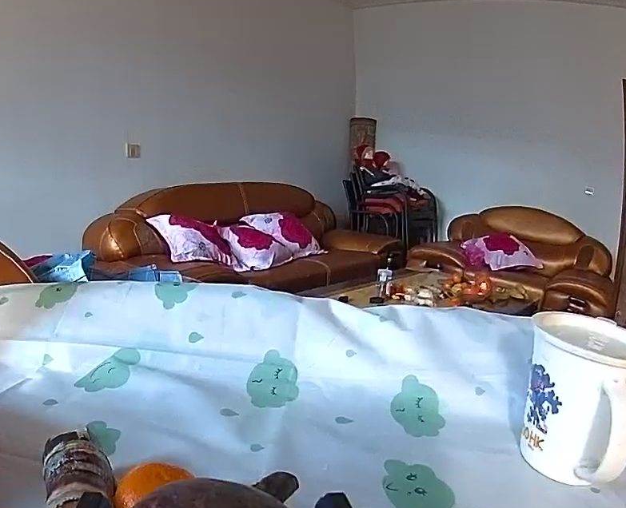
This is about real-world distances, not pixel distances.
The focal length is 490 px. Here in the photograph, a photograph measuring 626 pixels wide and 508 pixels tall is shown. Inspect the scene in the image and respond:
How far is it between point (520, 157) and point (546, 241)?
2.866 feet

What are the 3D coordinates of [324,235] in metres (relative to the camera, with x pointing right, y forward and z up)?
(0.087, 3.729, 0.143)

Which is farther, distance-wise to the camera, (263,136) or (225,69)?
(263,136)

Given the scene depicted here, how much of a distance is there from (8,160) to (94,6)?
1.146 metres

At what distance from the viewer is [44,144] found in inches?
96.22

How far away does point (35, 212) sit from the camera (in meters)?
2.430

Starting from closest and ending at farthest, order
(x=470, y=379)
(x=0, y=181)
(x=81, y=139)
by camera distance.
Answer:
1. (x=470, y=379)
2. (x=0, y=181)
3. (x=81, y=139)

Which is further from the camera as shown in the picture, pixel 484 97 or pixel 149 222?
pixel 484 97

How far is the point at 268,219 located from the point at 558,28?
309.7 cm

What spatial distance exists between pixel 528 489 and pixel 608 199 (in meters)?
4.048

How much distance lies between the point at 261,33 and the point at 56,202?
219.7cm

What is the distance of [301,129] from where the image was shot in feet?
13.758

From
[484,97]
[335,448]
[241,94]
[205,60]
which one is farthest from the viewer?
[484,97]

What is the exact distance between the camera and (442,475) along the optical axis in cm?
28.0

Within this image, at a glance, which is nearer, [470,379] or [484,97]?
[470,379]

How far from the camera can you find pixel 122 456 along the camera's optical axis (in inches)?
10.81

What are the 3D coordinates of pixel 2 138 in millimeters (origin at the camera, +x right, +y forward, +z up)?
(-1602, 2240, 726)

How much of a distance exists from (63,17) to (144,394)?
2.911 m

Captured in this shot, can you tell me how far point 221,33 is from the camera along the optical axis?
11.213ft

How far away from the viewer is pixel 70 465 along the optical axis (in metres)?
0.209

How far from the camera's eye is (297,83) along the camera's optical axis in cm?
410.5

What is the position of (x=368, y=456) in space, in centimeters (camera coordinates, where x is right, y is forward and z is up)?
(4.0, 29.8, -12.8)

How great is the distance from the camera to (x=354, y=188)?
171.29 inches
